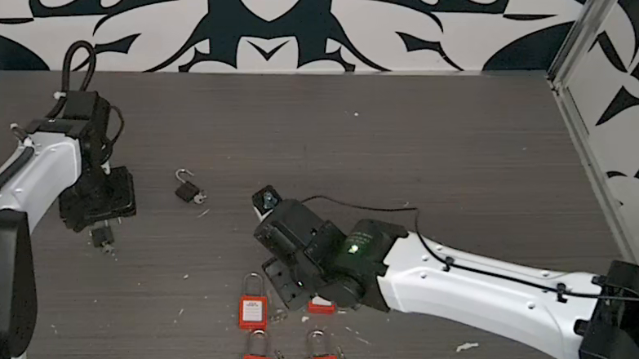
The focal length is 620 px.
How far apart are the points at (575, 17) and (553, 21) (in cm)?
4.1
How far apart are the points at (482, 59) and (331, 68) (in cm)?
31.0
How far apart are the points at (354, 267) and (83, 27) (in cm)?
81.1
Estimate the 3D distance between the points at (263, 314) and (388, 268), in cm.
37.0
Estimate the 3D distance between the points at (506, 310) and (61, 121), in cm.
51.5
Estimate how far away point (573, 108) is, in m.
1.263
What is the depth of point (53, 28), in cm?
120.8
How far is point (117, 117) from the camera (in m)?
0.855
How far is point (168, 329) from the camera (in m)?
0.914
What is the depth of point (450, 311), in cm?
55.1
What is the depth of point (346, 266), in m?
0.599
